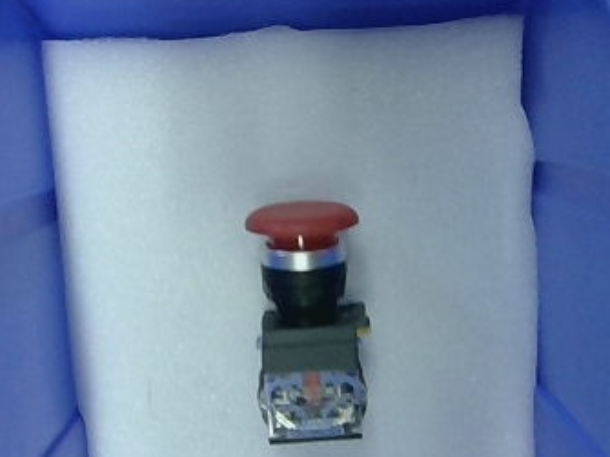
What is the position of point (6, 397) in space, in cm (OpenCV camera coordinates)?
(-9.1, 5.1, 25.6)

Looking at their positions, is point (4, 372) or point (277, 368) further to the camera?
point (277, 368)

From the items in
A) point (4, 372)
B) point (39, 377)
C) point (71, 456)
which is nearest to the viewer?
point (4, 372)

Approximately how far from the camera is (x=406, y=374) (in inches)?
12.42

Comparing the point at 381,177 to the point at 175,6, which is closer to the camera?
the point at 175,6

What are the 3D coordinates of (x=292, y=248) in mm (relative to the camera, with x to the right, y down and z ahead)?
(-4, 7, 277)

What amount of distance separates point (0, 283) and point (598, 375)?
0.18 metres

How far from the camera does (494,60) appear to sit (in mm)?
298

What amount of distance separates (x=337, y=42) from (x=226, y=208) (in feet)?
0.23

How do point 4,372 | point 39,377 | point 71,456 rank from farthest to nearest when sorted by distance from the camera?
1. point 71,456
2. point 39,377
3. point 4,372

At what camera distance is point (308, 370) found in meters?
0.28

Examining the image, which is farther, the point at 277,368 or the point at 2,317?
the point at 277,368

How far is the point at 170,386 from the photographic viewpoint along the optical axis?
315mm

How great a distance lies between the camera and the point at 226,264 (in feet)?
1.01

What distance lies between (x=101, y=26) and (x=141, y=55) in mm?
17

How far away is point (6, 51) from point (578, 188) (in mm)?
185

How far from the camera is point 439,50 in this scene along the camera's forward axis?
29.8cm

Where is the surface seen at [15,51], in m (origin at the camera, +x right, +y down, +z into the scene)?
(-0.095, -0.058, 0.274)

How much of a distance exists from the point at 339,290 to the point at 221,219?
5.3 cm

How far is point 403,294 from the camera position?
12.25 inches

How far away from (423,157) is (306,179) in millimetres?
43

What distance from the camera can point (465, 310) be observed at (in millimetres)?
312

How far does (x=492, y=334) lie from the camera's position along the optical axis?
31.3cm
